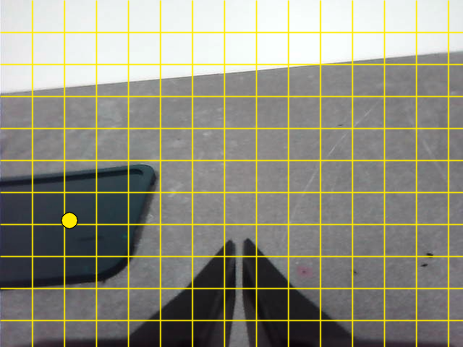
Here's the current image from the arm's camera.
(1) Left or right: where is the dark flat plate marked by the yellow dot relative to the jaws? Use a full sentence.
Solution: Relative to the gripper, the dark flat plate marked by the yellow dot is on the left.
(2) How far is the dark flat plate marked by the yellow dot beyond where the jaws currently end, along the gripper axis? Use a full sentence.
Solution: The gripper's remaining advance to be level with the dark flat plate marked by the yellow dot is 7.1 inches.
